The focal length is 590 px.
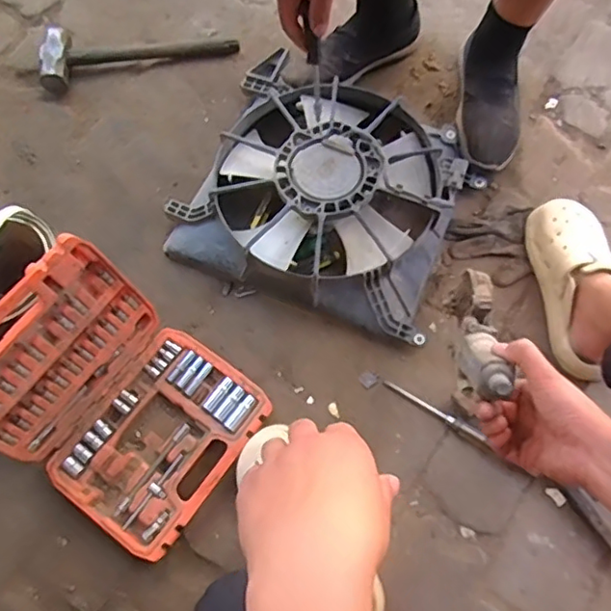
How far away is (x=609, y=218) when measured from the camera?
884 mm

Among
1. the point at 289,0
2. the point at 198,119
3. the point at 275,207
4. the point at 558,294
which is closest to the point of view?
the point at 289,0

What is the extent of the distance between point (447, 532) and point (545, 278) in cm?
37.0

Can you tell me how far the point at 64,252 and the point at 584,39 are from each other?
92.2cm

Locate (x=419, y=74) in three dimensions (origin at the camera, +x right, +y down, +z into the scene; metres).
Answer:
(0.194, -0.393, 0.996)

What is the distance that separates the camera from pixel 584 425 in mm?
442

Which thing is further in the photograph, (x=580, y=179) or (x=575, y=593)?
(x=580, y=179)

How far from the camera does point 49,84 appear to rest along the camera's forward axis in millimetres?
983

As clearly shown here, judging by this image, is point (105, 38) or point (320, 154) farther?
point (105, 38)

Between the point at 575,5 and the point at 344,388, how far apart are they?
0.802m

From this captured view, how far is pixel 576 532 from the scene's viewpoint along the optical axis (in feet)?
2.335

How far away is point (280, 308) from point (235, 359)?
9.7 cm

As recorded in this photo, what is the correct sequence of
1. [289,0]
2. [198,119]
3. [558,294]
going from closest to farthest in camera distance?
1. [289,0]
2. [558,294]
3. [198,119]

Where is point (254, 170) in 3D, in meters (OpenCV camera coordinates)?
(-0.075, -0.200, 0.864)

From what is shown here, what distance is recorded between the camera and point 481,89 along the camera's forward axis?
88.8 cm

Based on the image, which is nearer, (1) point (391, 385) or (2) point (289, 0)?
(2) point (289, 0)

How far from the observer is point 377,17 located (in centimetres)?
92.5

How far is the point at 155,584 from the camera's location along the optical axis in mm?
727

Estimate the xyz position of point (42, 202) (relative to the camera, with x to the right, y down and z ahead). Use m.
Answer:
(-0.414, -0.162, 0.924)

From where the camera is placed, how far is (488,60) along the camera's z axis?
0.881m

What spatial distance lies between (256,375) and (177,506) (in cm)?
19.7

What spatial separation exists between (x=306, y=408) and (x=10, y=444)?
1.214 ft

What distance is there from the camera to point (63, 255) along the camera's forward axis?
67.2 cm
